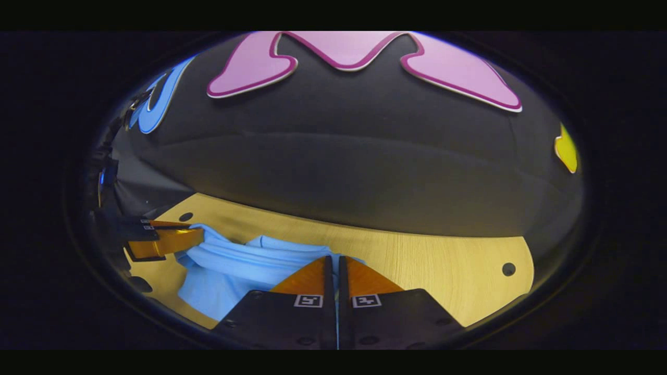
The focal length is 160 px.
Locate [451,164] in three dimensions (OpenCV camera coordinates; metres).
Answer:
(0.158, -0.054, 0.160)

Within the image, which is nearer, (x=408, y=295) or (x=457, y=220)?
(x=408, y=295)

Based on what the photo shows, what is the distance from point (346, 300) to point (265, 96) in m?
0.23

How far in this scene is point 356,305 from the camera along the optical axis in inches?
2.41

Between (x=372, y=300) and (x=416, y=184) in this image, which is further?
(x=416, y=184)

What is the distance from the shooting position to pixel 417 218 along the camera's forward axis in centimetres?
27.2

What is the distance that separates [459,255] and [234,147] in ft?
1.72

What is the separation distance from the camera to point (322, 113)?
15.0cm

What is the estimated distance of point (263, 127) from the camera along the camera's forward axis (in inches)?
6.93

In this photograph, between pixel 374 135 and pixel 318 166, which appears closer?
pixel 374 135

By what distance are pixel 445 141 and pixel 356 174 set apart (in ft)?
0.45

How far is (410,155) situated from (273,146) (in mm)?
186

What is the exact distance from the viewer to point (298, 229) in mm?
345

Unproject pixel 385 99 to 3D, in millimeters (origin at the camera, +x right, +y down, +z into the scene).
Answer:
(53, -116, 121)

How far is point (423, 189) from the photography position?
211mm

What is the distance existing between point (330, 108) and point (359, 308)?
19.4cm

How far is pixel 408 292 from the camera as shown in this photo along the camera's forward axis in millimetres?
66

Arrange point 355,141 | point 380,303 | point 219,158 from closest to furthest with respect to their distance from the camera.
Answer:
point 380,303
point 355,141
point 219,158

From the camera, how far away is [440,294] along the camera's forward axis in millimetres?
174

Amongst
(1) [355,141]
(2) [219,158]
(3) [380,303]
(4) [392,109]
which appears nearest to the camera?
(3) [380,303]

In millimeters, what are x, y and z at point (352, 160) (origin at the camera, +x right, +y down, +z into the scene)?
(24, -58, 200)

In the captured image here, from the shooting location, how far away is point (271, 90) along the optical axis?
126 millimetres

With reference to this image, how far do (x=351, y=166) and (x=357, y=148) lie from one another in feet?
0.11
